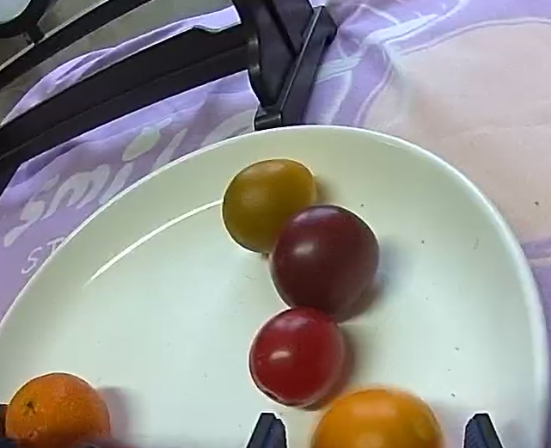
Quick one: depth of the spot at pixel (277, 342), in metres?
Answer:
0.163 metres or so.
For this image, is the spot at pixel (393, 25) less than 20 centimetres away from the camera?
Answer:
No.
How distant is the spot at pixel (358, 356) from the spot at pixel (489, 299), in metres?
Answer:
It comes to 0.051 metres.
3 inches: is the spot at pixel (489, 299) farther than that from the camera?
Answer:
Yes.
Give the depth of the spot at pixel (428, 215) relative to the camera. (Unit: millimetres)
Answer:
About 186 millimetres.
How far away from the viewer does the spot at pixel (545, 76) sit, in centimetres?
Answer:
Somewhere near 22.3 centimetres.
